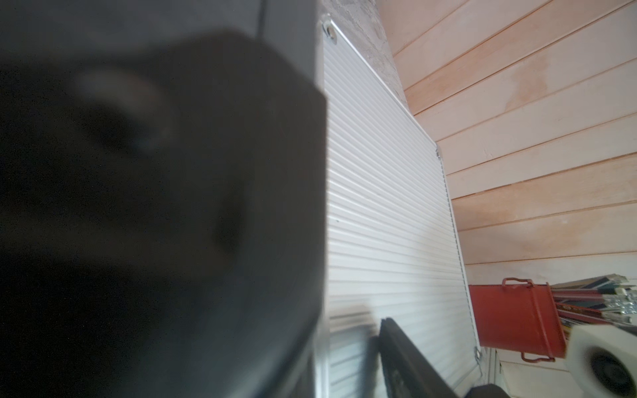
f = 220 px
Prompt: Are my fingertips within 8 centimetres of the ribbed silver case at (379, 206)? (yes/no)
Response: Yes.

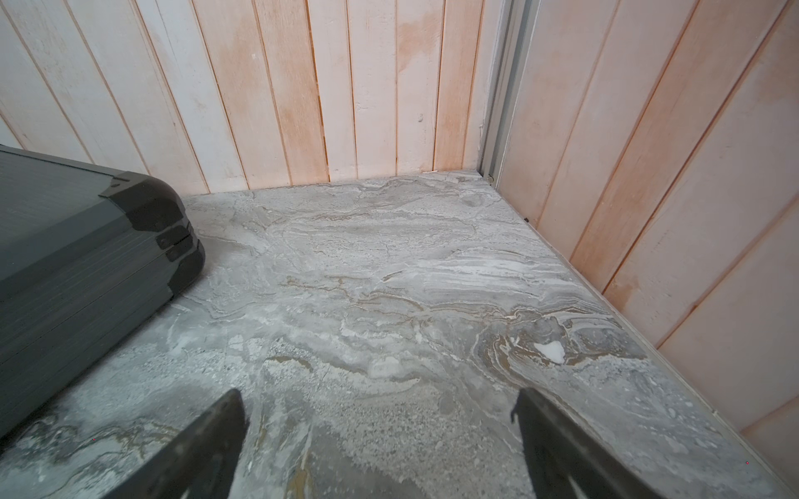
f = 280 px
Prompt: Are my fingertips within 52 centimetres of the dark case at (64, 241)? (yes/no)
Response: Yes.

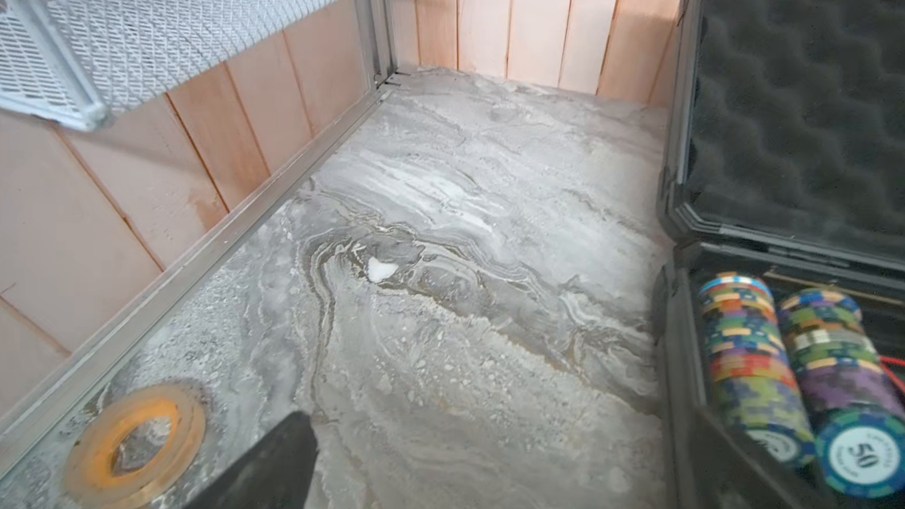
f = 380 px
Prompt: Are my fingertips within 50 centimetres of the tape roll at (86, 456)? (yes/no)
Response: Yes.

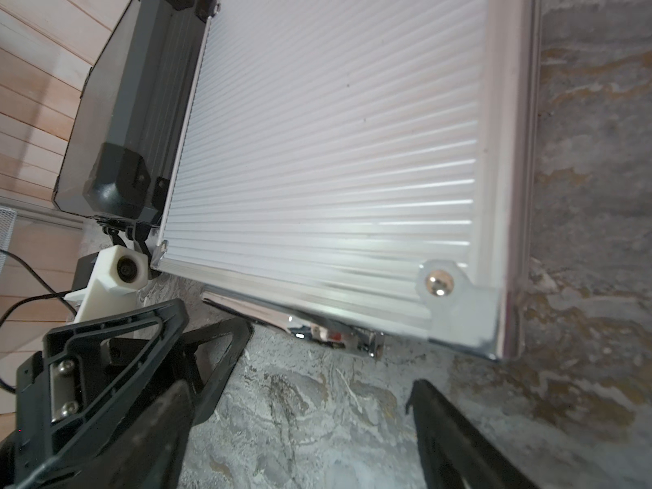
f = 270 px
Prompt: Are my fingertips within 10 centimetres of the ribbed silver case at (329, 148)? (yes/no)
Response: Yes.

